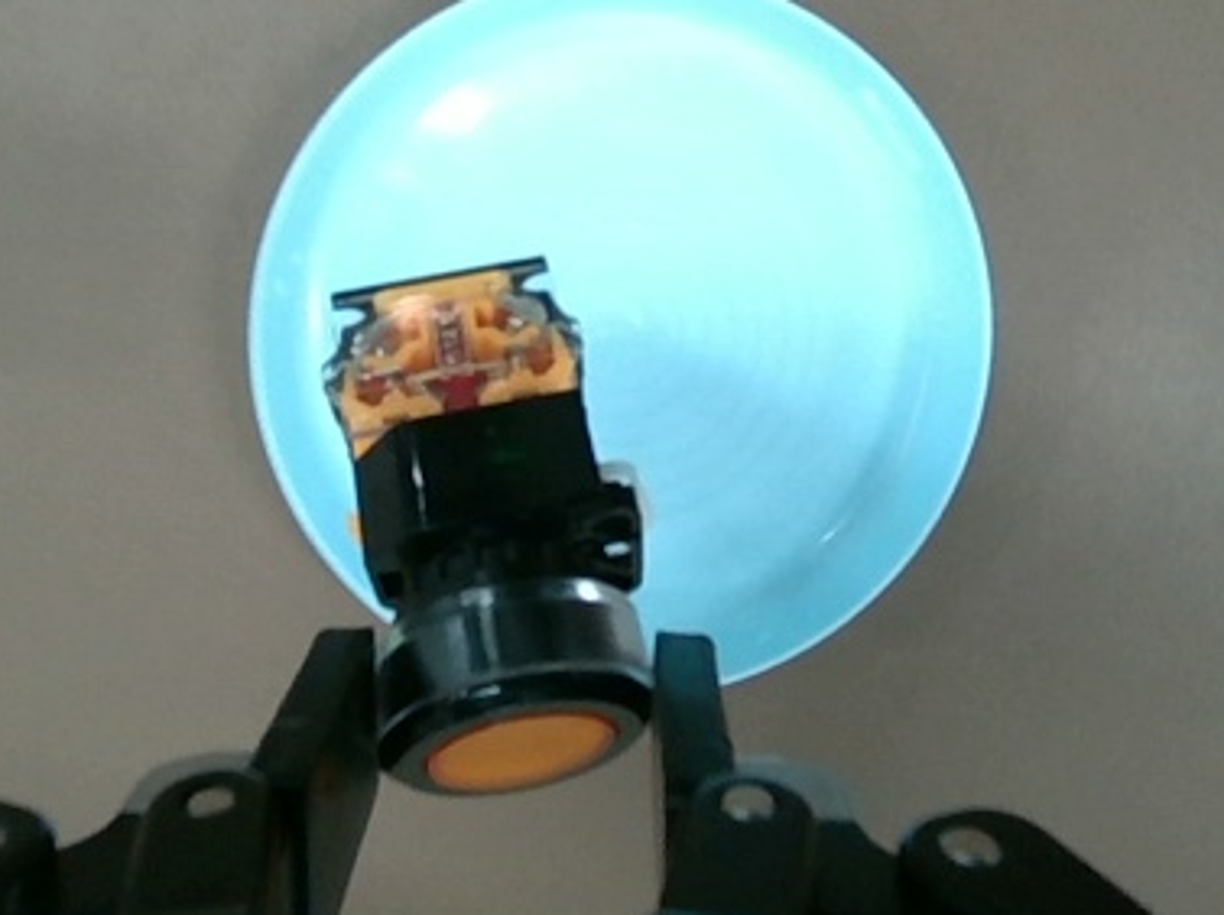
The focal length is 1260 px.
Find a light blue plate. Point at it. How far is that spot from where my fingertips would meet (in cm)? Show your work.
Where the fingertips would meet: at (509, 749), depth ≈ 16.4 cm
Light blue plate: at (748, 212), depth ≈ 32.5 cm
Forward = object depth − fingertip depth = 32.5 − 16.4 = 16.1 cm
Right of the fingertips ≈ 5.2 cm
Down from the fingertips ≈ -7.8 cm
Distance = √(forward² + right² + down²) = √(16.1² + 5.2² + (-7.8)²) = 18.6 cm
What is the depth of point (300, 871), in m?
0.12
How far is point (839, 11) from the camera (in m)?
0.33
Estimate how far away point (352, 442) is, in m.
0.16
